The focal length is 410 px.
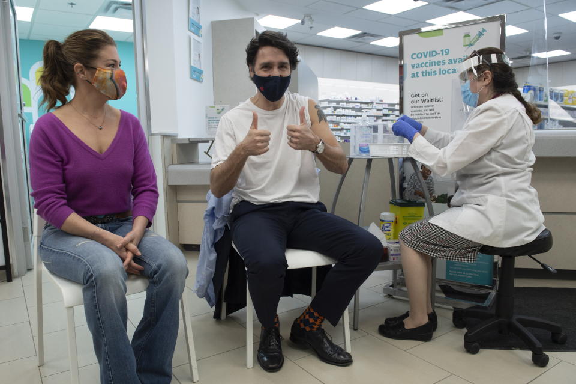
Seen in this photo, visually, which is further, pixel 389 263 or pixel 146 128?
pixel 146 128

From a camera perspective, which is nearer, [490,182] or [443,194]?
[490,182]

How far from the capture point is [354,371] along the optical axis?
166 centimetres

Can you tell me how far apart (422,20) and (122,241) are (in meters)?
7.62

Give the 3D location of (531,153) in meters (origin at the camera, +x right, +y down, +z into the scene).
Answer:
(1.05, -0.17, 1.76)

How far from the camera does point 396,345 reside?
1892 millimetres

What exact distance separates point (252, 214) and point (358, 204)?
1830 millimetres

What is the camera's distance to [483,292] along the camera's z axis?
245 cm

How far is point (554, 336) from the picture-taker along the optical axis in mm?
1902

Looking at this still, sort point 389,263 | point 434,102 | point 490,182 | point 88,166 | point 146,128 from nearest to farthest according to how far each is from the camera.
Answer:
point 88,166
point 490,182
point 389,263
point 434,102
point 146,128

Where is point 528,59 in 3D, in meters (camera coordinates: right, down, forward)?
(6.29, -3.47, 10.66)

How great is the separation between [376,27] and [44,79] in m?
7.42

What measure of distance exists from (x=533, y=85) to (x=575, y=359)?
2187mm

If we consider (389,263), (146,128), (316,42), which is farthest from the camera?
(316,42)

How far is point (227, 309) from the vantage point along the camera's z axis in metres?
2.20

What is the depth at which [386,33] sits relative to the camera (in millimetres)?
8383

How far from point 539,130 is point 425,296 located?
1.72 m

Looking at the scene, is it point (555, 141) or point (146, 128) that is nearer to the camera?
point (555, 141)

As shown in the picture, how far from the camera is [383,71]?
1069 centimetres

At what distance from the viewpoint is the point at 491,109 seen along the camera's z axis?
170 centimetres

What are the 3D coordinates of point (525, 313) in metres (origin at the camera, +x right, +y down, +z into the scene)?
(1.33, 0.68, 2.27)

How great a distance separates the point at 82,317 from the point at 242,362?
111 centimetres

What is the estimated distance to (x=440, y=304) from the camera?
7.75ft
